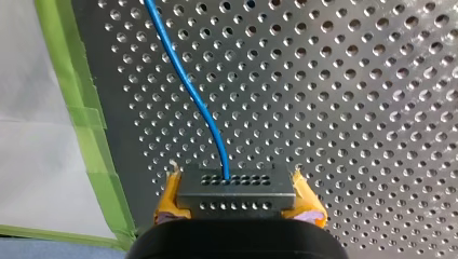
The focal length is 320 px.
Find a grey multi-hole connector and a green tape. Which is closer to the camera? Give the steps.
Grey multi-hole connector: at (253, 195), depth: about 11.1 cm
Green tape: at (66, 46), depth: about 31.7 cm
Comparison: 11.1 < 31.7
Closer: grey multi-hole connector
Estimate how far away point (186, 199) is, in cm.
11.3
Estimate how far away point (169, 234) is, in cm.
8.0
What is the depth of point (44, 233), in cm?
52.0
